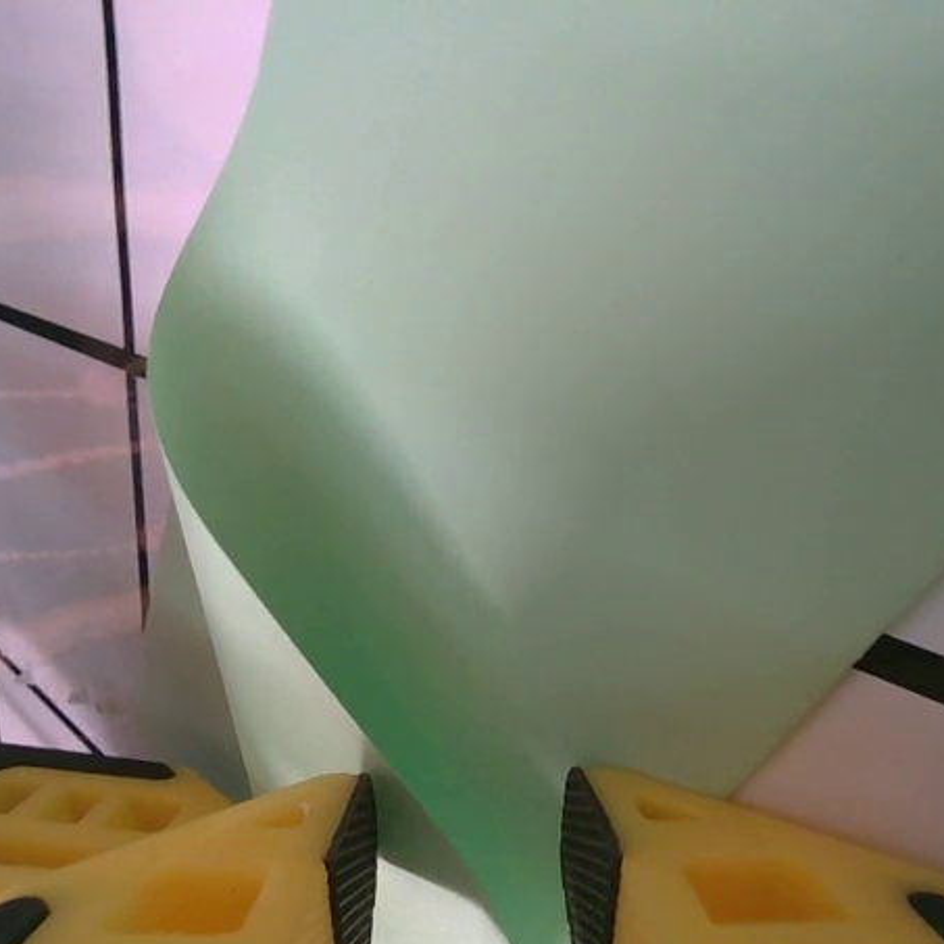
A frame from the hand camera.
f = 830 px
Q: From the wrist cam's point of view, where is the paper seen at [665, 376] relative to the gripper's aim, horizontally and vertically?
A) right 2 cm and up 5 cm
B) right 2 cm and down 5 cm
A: A
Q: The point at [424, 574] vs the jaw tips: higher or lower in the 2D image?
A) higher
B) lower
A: A
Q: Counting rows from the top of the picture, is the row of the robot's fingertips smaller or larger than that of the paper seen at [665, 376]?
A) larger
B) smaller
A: A
